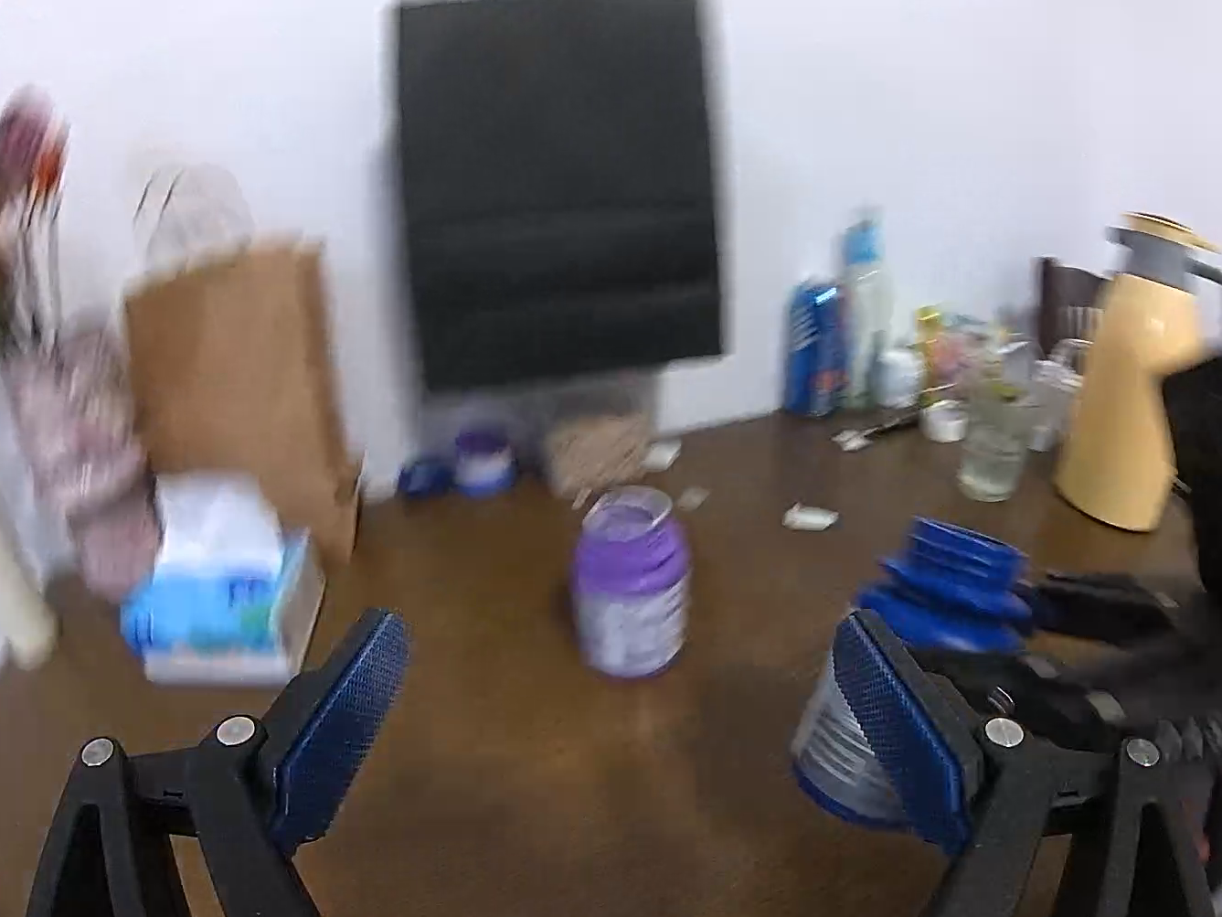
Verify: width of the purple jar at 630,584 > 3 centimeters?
yes
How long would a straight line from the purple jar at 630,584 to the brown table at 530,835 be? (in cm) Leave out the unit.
13.8
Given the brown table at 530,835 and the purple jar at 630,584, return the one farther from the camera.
purple jar
